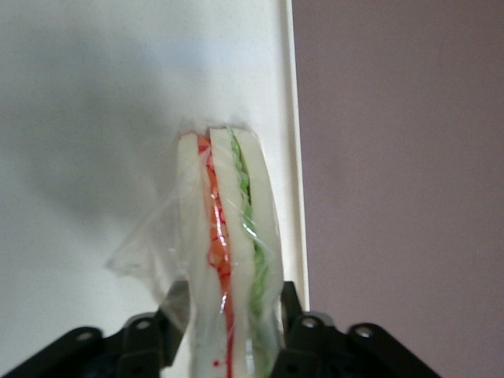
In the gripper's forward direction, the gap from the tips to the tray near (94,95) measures 3.1 cm.
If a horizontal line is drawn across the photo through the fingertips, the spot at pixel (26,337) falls below it.
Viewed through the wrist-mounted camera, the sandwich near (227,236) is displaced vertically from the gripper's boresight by 3.3 cm up.
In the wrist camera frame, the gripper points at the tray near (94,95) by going up.
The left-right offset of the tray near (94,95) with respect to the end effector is 8.3 cm to the left.
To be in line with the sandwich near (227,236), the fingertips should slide 0.3 cm to the left.
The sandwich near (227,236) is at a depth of 14.2 cm.
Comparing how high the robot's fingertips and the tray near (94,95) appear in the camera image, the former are lower.
